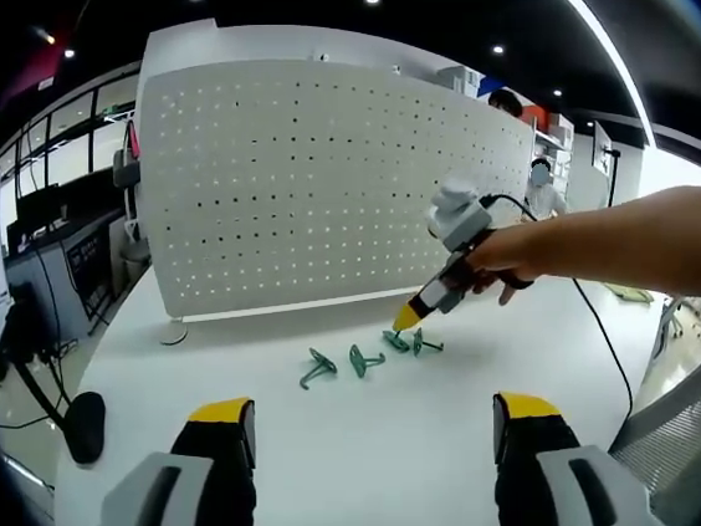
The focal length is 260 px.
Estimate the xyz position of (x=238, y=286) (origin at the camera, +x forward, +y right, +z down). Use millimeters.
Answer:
(366, -168, 33)

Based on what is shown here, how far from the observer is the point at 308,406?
24.3 centimetres

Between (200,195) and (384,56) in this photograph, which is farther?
(384,56)

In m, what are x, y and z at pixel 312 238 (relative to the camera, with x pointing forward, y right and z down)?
(0.378, -0.055, -0.036)

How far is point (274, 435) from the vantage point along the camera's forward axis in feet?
0.670

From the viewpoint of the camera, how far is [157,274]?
313 mm

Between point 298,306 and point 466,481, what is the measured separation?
33.9 cm

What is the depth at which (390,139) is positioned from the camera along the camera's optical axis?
1.164 ft

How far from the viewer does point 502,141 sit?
1.365 ft

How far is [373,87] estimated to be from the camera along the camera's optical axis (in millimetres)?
314

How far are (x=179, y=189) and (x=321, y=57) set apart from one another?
218.2 centimetres

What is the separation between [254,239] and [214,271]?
0.077 meters

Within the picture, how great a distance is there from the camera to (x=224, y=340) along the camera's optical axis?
32.9 cm

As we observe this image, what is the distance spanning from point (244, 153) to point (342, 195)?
0.151 metres

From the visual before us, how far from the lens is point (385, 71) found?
0.307m

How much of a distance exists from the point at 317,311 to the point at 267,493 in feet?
0.942

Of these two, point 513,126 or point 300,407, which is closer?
point 300,407

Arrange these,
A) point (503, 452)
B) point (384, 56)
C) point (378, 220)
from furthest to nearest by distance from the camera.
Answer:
point (384, 56) > point (378, 220) > point (503, 452)

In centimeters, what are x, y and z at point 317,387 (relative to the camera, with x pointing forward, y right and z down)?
(26.9, -3.9, 13.8)

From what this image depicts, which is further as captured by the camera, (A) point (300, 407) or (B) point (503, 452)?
(A) point (300, 407)

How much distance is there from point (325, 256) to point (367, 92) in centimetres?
25.2

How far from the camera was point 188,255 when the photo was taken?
32.3 cm

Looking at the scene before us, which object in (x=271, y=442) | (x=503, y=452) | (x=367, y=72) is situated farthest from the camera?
(x=367, y=72)
